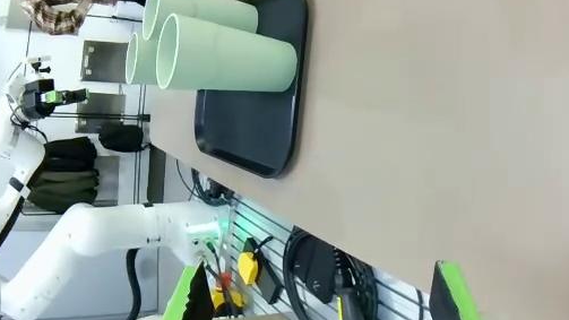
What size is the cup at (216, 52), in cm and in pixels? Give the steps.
Physical size: about 17.4 cm
Edge pixels: (158, 50), (297, 57)
Apparent size = sqrt((297 - 158)^2 + (57 - 50)^2) = 139 px
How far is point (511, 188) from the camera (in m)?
0.280
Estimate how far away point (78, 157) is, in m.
3.603
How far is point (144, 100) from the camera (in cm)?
410.4
